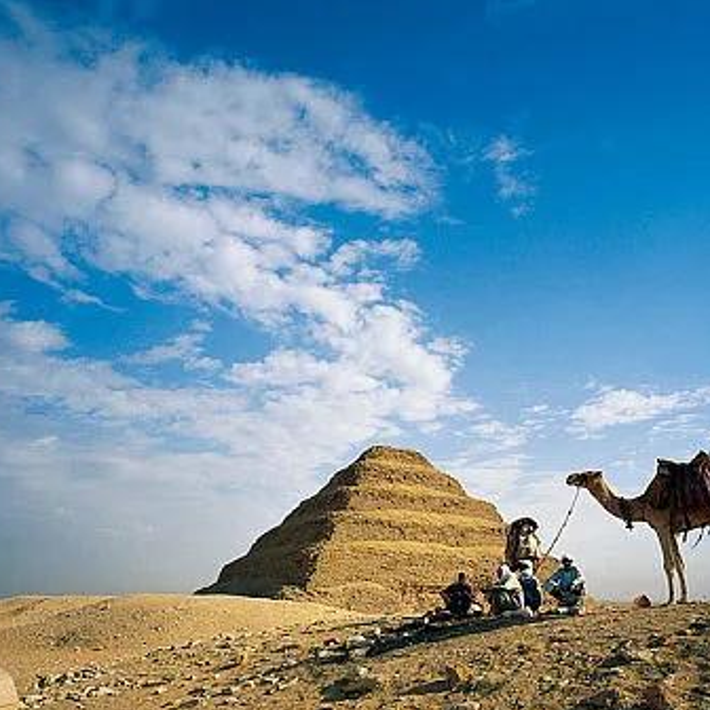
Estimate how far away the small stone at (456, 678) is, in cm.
853.9
